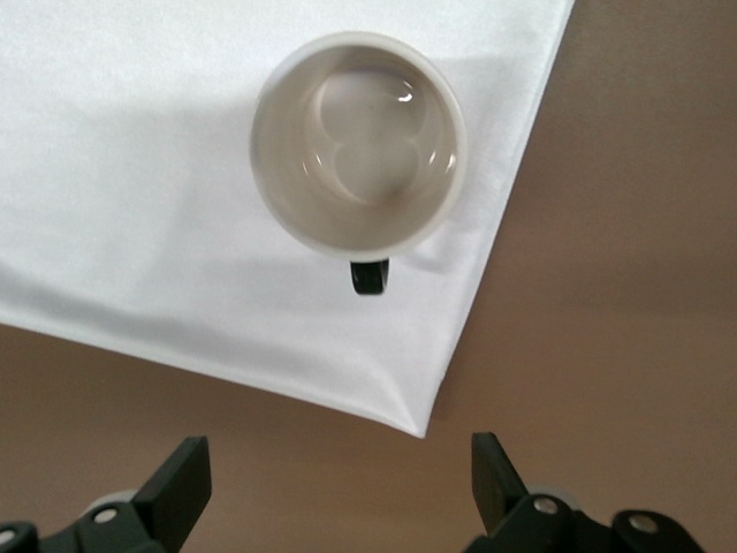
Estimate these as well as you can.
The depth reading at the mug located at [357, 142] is 26.9 centimeters.
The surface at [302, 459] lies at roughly 37.1 centimeters from the camera.
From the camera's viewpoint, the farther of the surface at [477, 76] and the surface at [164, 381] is the surface at [164, 381].
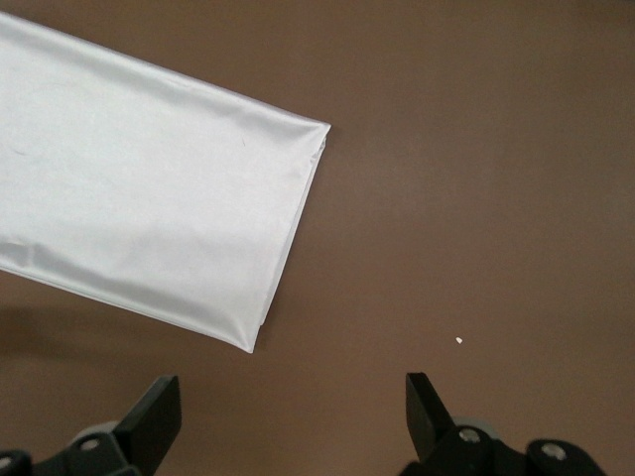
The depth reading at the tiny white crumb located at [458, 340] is 58.6 centimeters.
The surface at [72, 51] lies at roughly 53.5 centimeters from the camera.
